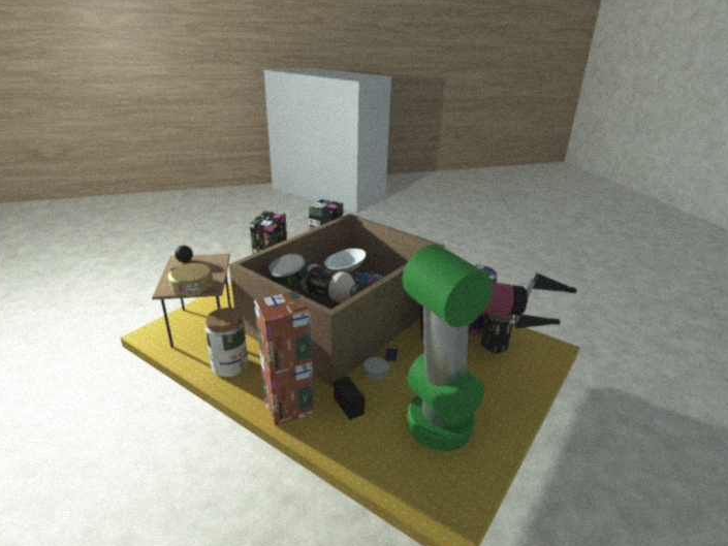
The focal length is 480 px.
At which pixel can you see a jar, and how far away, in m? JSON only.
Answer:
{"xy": [226, 342], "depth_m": 0.926}

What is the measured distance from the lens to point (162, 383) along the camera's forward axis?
6.029ft

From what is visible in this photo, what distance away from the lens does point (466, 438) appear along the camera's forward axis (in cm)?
81.9

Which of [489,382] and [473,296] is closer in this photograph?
[473,296]

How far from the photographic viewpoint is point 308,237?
3.904 ft

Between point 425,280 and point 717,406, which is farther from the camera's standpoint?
point 717,406

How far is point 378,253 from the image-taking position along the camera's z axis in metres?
1.278

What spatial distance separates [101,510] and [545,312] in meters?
1.960

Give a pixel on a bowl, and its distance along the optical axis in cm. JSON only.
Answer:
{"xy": [346, 260], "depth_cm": 117.1}

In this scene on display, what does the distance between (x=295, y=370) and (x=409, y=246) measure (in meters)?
0.500

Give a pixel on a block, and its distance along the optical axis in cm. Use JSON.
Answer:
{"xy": [349, 397], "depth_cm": 86.9}

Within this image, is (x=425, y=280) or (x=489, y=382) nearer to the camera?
(x=425, y=280)

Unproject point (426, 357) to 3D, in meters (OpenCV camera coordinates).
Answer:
(0.102, 0.136, 0.770)

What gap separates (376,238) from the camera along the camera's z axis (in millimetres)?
1263

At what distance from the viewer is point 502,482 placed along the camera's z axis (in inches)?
30.23

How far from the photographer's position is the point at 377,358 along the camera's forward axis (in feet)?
3.290

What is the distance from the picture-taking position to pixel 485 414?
2.945 feet

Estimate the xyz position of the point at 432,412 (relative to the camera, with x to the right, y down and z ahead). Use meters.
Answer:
(0.117, 0.238, 0.817)

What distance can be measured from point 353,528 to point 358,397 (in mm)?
679

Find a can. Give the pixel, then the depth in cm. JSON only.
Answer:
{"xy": [288, 269], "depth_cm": 104.5}

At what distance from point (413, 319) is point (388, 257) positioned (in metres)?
0.197
